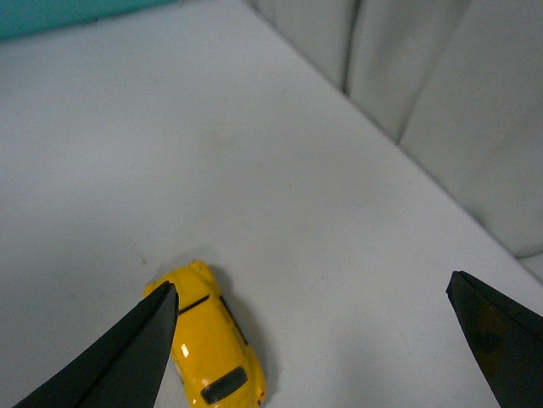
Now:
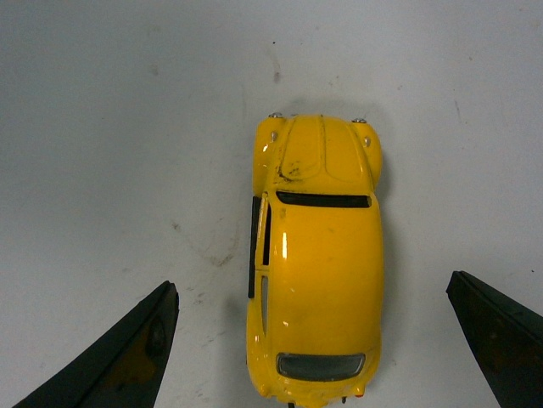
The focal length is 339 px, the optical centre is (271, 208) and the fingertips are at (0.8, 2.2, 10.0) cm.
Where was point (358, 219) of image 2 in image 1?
[204, 308]
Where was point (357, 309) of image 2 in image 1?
[225, 347]
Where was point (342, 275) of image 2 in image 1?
[209, 337]
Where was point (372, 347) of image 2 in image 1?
[243, 360]
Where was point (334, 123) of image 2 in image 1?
[179, 270]
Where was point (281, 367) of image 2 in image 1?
[208, 399]
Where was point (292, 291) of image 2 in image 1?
[187, 353]
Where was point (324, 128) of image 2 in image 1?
[175, 275]
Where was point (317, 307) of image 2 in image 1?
[205, 358]
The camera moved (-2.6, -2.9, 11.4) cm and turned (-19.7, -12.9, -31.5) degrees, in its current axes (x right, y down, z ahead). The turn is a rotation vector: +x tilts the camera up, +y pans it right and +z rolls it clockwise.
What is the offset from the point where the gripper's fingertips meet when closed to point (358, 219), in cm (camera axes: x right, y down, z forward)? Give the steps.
Same point in image 1: (204, 308)
Lens distortion: small
With the camera's turn undone = (204, 308) rotated by (19.7, 12.9, 31.5) degrees = (270, 166)
Parallax in x = 270 - 358 = -88 px
Pixels from centre = 270 - 271 = -1 px
Depth = (focal length * move right - pixels from centre * move ahead) / parallax = (339 * (-2.6) - (-1) * 11.4) / (-88) = (-881.4 - (-11.4)) / (-88) = -870 / (-88) = 9.9 cm
Right of the camera = (x - centre x) * depth / focal length = (358 - 271) * 9.9 / 339 = 2.5 cm
Down from the camera = (y - centre y) * depth / focal length = (219 - 208) * 9.9 / 339 = 0.3 cm
From the fingertips = (right, down, depth) - fingertips = (2.5, 0.3, 9.9) - (0.8, 2.2, 10.0) = (1.7, -1.9, -0.1) cm
If I closed now, would that point be between the fingertips? maybe
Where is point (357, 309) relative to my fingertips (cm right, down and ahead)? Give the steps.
Same point in image 1: (225, 347)
Lens distortion: small
With the camera's turn undone = (225, 347) rotated by (19.7, 12.9, 31.5) degrees = (269, 207)
Parallax in y = 207 - 309 = -102 px
Pixels from centre = 207 - 208 = -1 px
Depth = (focal length * move down - pixels from centre * move ahead) / parallax = (339 * (-2.9) - (-1) * 11.4) / (-102) = (-983.1 - (-11.4)) / (-102) = -971.7 / (-102) = 9.5 cm
Right of the camera = (x - centre x) * depth / focal length = (357 - 271) * 9.5 / 339 = 2.4 cm
Down from the camera = (y - centre y) * depth / focal length = (309 - 208) * 9.5 / 339 = 2.8 cm
From the fingertips = (right, down, depth) - fingertips = (2.4, 2.8, 9.5) - (0.8, 2.2, 10.0) = (1.6, 0.6, -0.5) cm
If I closed now, would that point be between the fingertips? yes
